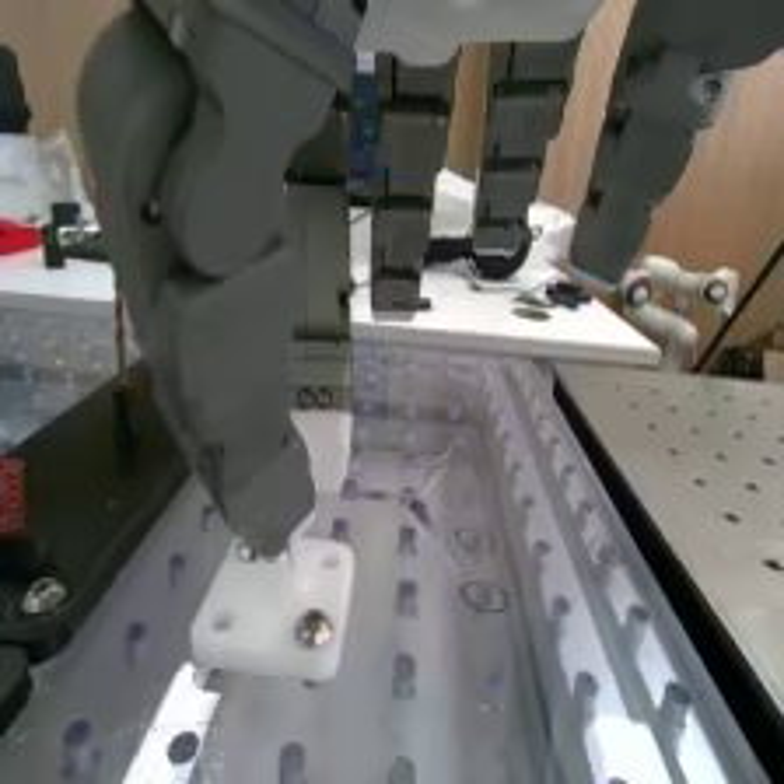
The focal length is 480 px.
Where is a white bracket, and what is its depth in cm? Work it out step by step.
Position in the image: (281, 614)
Edges: (212, 588), (348, 603)
Size in pixels = sqrt((348 - 212)**2 + (603 - 588)**2) = 137 px
Actual size ~ 3.9 cm
Distance = focal length * actual size / size in pixels = 480 * 3.9 / 137 = 13.7 cm
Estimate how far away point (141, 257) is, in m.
0.064
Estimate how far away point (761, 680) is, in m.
0.134
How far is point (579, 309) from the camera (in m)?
0.777
